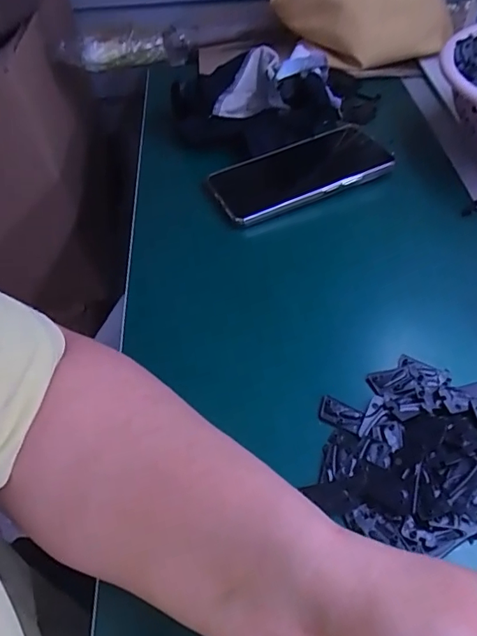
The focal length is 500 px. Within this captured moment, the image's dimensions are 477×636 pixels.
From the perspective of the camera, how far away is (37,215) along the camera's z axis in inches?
29.40

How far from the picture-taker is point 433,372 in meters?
0.33

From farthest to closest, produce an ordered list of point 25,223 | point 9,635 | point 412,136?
point 25,223
point 412,136
point 9,635

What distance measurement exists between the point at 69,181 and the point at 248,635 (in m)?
0.68

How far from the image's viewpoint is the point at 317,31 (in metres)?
0.59

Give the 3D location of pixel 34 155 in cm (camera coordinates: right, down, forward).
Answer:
(-29.2, -23.2, 72.2)

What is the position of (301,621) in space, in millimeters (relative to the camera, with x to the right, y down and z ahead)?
(22, 104, 173)

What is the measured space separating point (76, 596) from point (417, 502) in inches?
10.88

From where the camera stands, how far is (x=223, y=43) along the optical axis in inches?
25.97

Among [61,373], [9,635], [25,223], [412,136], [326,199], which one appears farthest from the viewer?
[25,223]

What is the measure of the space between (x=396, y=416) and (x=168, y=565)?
0.548 feet

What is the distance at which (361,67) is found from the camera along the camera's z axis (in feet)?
1.82

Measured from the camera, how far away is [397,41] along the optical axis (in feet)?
1.80

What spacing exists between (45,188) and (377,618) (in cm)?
74.4

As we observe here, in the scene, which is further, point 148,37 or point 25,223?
point 25,223

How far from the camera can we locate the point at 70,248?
762 millimetres

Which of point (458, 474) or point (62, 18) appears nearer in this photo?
point (458, 474)

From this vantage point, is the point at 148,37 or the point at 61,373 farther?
the point at 148,37

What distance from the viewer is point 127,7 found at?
2.705 ft

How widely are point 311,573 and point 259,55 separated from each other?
473 mm

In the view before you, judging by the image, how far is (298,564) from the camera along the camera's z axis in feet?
0.58

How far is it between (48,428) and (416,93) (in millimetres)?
537

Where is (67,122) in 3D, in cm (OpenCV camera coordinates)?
(-23.7, -27.2, 70.1)
